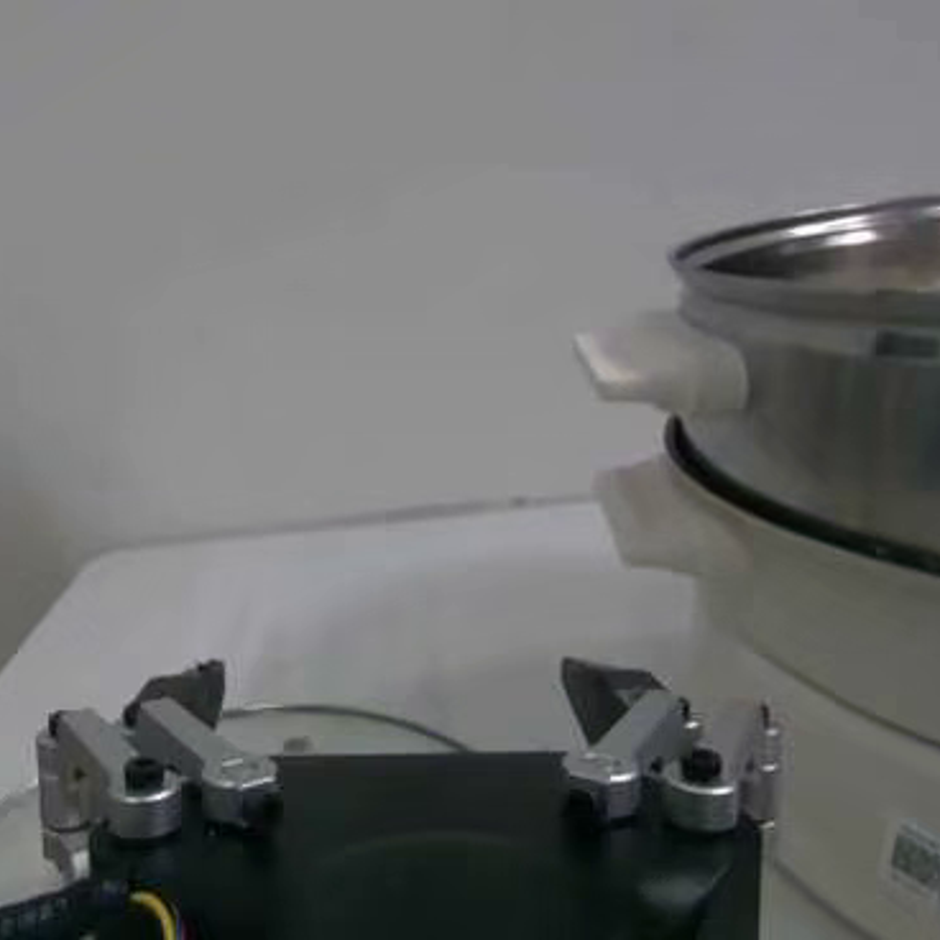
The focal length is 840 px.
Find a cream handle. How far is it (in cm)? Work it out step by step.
Pixel: (655, 361)
Edges: (583, 363), (742, 363)
Apparent size = 742 - 583 = 159 px
True size ~ 5.1 cm
Depth = focal length * true size / apparent size = 840 * 5.1 / 159 = 26.9 cm
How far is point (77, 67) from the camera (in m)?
0.583
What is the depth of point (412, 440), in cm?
66.7
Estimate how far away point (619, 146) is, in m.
0.582
